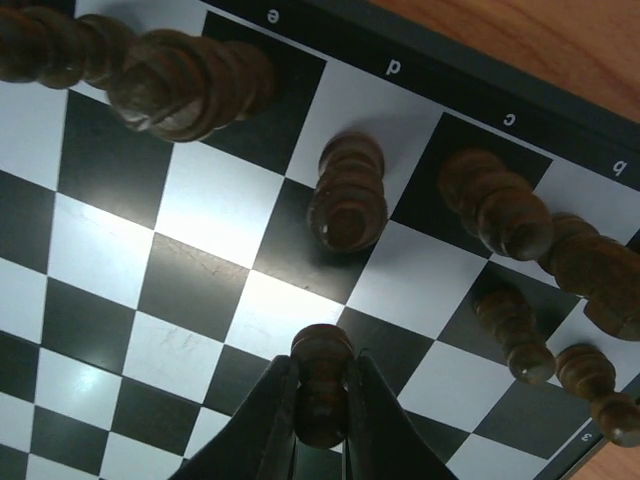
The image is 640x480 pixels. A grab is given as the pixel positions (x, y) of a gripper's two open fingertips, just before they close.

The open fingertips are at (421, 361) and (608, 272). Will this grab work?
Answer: No

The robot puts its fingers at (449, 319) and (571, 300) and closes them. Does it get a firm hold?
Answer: No

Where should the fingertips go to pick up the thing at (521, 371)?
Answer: [[450, 316], [569, 327]]

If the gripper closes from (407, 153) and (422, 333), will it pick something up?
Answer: No

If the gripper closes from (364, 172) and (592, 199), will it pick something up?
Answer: No

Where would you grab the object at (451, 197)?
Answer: [[478, 249], [480, 111]]

